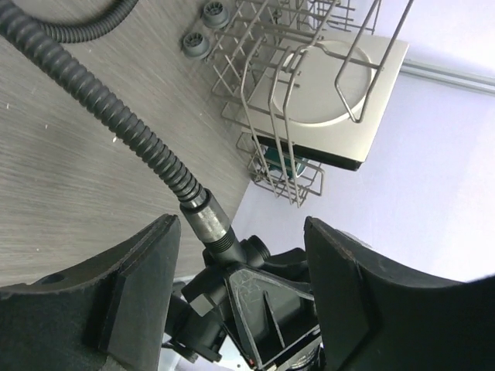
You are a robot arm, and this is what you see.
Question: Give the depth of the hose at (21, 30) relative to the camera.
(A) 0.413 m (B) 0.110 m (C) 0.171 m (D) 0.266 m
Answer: B

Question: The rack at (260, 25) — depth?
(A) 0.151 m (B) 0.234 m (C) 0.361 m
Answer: C

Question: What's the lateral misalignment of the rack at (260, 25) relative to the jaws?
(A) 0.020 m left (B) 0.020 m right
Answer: B

